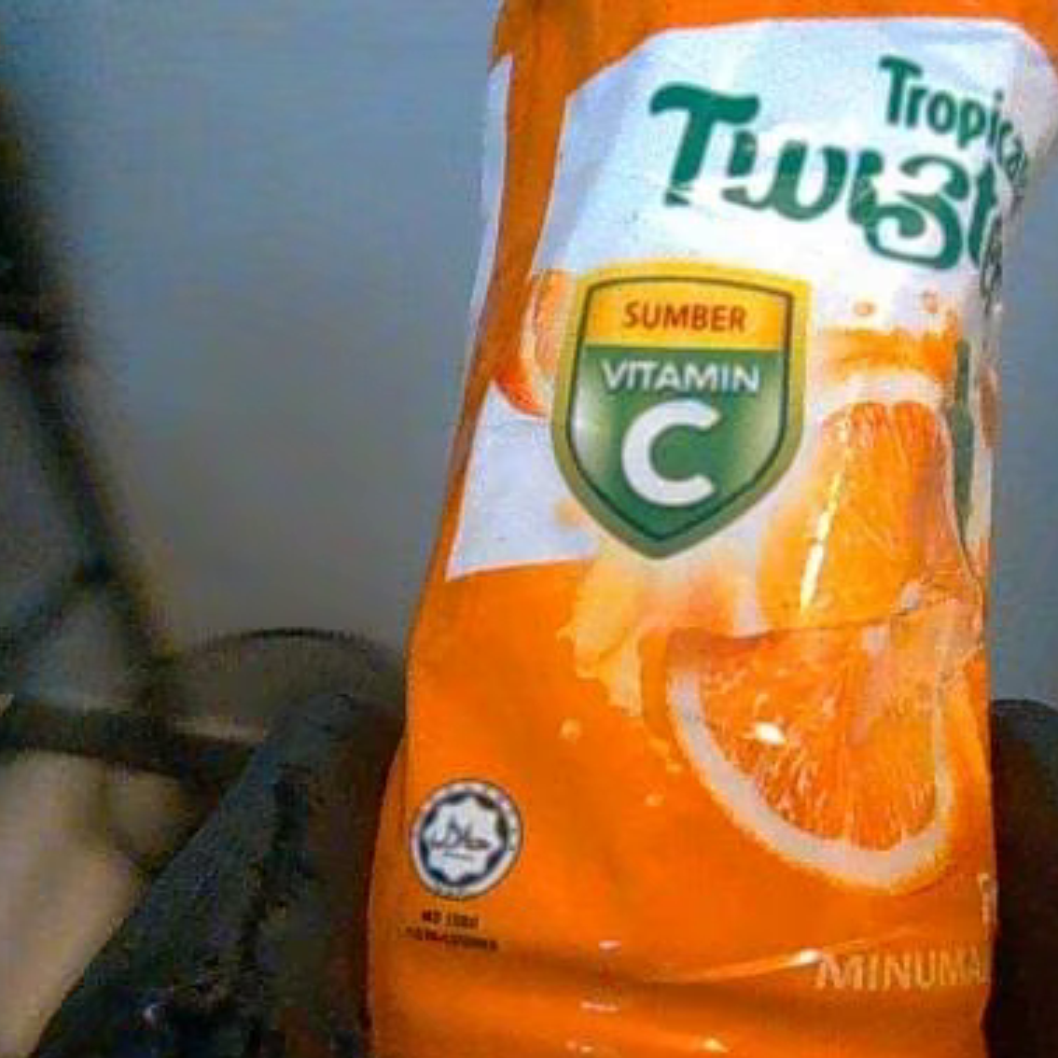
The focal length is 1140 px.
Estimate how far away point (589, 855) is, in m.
0.074
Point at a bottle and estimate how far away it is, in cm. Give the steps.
Pixel: (703, 561)
Opposite edges: (430, 564), (985, 611)
Size in pixels = √((985 − 430)² + (611 − 564)²) = 557 px
Real size ≈ 4.1 cm
Depth = focal length × real size / size in pixels = 1140 × 4.1 / 557 = 8.4 cm
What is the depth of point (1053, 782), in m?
0.078
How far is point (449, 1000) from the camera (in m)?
0.075
